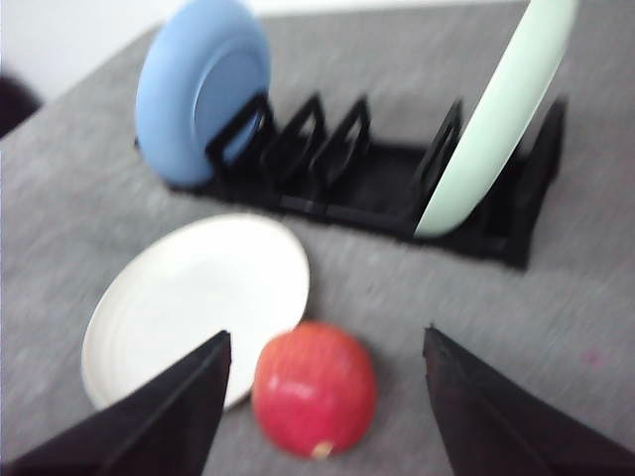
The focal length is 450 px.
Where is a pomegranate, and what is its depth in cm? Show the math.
Pixel: (314, 397)
Opposite edges: (255, 380), (375, 400)
Span in the image = √((375 − 255)² + (400 − 380)²) = 122 px
Physical span ≈ 7.3 cm
Distance from the camera = focal length × physical span ÷ span in the image = 450 × 7.3 ÷ 122 = 26.9 cm
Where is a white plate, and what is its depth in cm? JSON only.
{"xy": [228, 272], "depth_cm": 42.3}
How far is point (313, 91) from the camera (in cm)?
59.3
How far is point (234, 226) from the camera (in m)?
0.433
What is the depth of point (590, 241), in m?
0.338
